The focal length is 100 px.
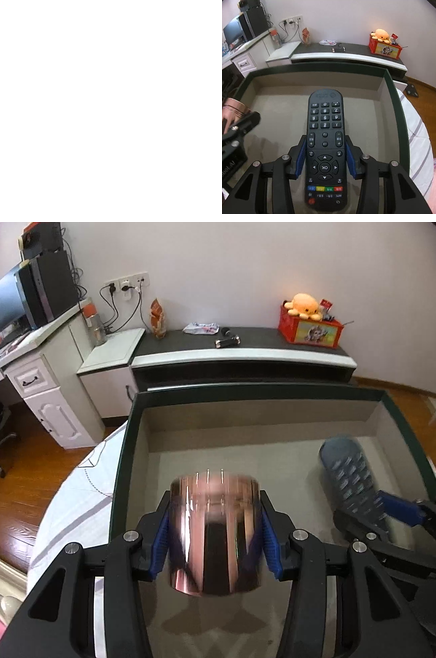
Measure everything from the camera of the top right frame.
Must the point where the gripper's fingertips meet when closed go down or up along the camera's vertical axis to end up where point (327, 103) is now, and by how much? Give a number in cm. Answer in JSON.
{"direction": "up", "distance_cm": 4.8}

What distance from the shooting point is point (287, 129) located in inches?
6.04

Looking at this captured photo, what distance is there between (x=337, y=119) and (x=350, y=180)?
87 mm

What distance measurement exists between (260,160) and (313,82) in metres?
0.171

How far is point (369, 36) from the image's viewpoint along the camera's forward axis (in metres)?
0.872

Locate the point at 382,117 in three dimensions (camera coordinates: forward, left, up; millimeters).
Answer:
(151, -88, -16)

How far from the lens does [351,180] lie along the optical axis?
109mm

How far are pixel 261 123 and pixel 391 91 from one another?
23.0 cm

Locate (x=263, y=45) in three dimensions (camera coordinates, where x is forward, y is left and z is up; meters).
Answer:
(0.753, 0.677, 0.667)

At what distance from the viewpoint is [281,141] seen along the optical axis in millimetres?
142

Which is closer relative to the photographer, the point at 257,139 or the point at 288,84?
the point at 257,139

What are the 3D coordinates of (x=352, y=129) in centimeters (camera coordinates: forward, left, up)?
(15.0, -3.7, -3.3)

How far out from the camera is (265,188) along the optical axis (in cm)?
4.9

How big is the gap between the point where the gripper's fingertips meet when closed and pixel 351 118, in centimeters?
5.8

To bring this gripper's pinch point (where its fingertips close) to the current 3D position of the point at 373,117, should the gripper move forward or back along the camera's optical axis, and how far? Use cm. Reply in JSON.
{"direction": "forward", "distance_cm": 3.2}

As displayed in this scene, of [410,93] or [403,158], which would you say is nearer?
[403,158]

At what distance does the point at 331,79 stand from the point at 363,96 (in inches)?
2.67

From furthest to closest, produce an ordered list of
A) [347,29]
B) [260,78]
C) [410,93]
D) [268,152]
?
1. [410,93]
2. [347,29]
3. [260,78]
4. [268,152]

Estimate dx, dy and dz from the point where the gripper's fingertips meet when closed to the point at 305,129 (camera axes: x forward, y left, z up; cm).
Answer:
(2.5, 3.3, 0.9)

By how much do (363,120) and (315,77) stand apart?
0.110 m

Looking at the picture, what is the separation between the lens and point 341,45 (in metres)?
0.901

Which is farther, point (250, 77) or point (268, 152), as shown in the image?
point (250, 77)

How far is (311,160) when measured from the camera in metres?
0.095

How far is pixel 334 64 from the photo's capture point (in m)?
0.157

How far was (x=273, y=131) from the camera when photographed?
0.152 meters

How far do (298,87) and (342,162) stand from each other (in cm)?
16.1

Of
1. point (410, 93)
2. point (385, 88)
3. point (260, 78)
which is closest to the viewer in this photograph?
point (385, 88)
